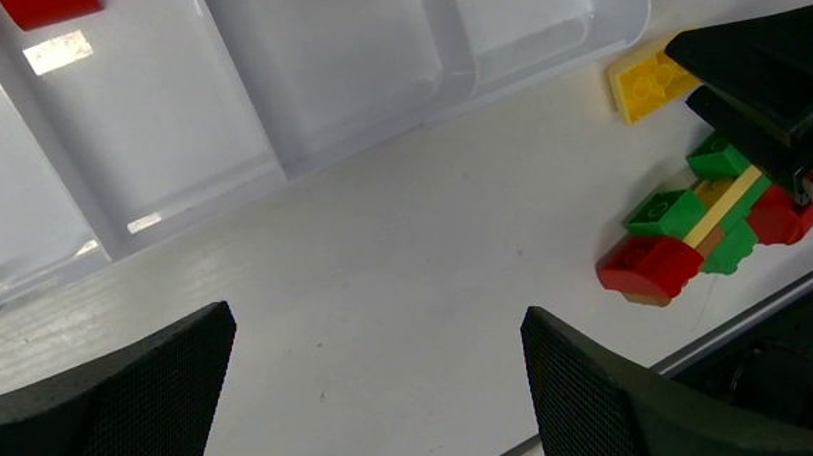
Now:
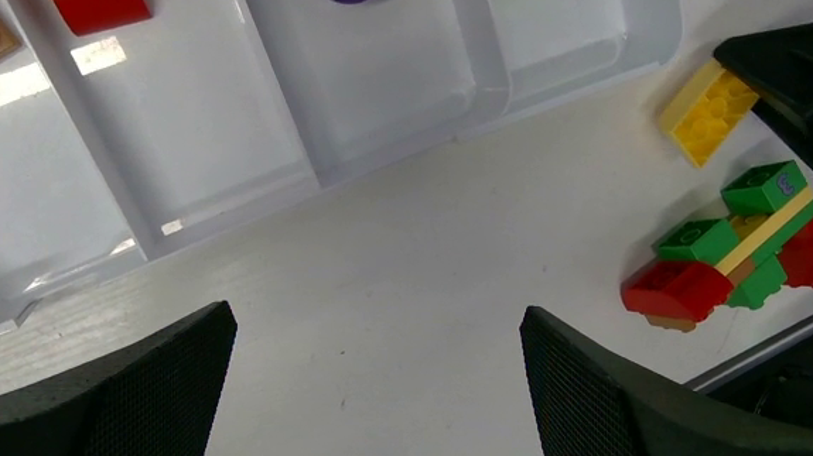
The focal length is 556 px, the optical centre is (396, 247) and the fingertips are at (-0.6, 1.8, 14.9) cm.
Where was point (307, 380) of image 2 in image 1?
[285, 375]
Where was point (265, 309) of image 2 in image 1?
[239, 305]
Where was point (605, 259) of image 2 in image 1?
[579, 239]
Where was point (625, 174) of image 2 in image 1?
[594, 151]
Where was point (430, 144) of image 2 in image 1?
[398, 132]
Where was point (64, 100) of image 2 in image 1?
[14, 101]
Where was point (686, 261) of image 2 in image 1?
[655, 237]
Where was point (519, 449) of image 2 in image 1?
[503, 433]
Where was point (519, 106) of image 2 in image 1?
[487, 89]
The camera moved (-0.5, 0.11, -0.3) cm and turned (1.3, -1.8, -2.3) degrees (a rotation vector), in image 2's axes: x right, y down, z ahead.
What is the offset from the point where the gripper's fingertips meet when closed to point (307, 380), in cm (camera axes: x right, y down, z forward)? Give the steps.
Match in image 1: (285, 375)
Lens distortion: small
Without the rotation = (285, 375) rotated by (-1.3, 1.8, 2.3) degrees = (297, 383)
Parallax in x = 297 - 307 = -10 px
Pixels from centre = 297 - 396 = -99 px
Depth = (focal length × move right - pixels from centre × move ahead) / parallax = (556 × (-0.5) - (-99) × (-0.3)) / (-10) = (-278 - 29.7) / (-10) = -307.7 / (-10) = 30.8 cm
Right of the camera = (x - centre x) × depth / focal length = (307 - 396) × 30.8 / 556 = -4.9 cm
Down from the camera = (y - centre y) × depth / focal length = (380 - 247) × 30.8 / 556 = 7.4 cm
Offset = (right, down, depth) - fingertips = (-4.9, 7.4, 30.8) - (-0.6, 1.8, 14.9) = (-4.3, 5.6, 15.9) cm
Between the fingers? no
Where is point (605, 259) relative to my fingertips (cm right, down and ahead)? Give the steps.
Match in image 1: (579, 239)
Lens distortion: small
Without the rotation = (579, 239) rotated by (-1.3, 1.8, 2.3) degrees = (599, 259)
Parallax in x = 599 - 605 = -6 px, too small to triangulate
Depth ≈ 35.1 cm
Right of the camera = (x - centre x) × depth / focal length = (605 - 396) × 35.1 / 556 = 13.2 cm
Down from the camera = (y - centre y) × depth / focal length = (259 - 247) × 35.1 / 556 = 0.8 cm
Offset = (right, down, depth) - fingertips = (13.2, 0.8, 35.1) - (-0.6, 1.8, 14.9) = (13.8, -1.0, 20.2) cm
Between the fingers? no
